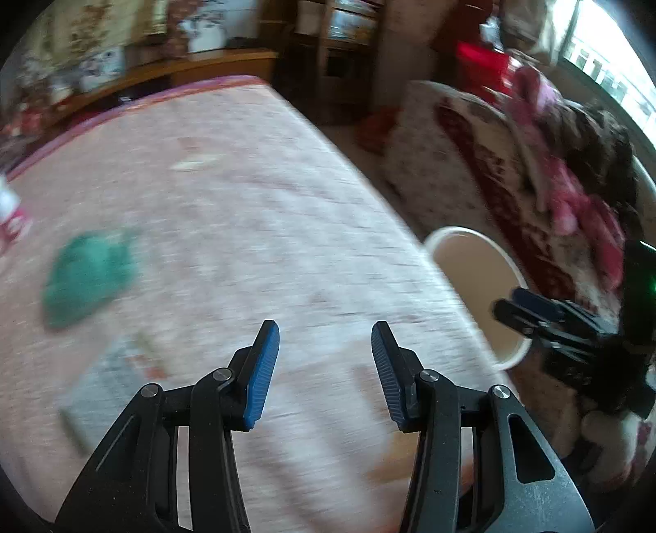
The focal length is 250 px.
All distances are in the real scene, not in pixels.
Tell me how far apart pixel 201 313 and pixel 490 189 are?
2.324ft

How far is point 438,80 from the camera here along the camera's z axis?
3.624ft

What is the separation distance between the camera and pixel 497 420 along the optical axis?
5.0 cm

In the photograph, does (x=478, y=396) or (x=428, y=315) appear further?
(x=428, y=315)

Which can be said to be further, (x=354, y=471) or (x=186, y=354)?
(x=186, y=354)

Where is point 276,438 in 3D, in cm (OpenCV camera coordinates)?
(-3.2, 11.5, 14.1)

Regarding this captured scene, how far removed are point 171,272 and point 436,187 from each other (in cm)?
81.7

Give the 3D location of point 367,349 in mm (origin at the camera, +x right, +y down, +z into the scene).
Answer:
(34, 64, 188)

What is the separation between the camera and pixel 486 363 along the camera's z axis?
0.194 metres

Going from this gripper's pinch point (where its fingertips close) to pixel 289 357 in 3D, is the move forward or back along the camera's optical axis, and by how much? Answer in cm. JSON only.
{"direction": "forward", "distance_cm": 4.4}

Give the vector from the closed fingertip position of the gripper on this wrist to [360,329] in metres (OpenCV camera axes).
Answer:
(0.030, 0.014, 0.066)

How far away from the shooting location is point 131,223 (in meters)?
0.211

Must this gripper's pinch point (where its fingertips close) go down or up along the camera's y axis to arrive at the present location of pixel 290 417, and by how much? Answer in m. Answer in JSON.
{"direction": "down", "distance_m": 0.068}

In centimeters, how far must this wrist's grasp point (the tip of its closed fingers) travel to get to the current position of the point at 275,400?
7.1

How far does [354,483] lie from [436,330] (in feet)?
0.480

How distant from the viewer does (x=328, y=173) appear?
29.9cm

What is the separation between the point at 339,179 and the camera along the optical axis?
296 millimetres

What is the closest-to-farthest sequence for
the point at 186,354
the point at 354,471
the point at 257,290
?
the point at 354,471 < the point at 186,354 < the point at 257,290

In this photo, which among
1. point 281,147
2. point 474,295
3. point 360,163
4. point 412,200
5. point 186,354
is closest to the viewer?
point 186,354

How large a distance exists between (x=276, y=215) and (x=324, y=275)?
0.269 ft

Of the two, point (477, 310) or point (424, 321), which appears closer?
point (424, 321)

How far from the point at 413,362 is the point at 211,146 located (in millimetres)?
354

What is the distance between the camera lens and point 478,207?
619mm

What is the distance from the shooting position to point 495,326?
43.3 centimetres

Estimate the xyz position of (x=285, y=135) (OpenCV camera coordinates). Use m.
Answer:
(-0.058, -0.200, 0.340)

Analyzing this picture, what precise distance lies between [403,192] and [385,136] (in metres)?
0.369

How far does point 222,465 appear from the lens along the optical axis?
1.62 inches
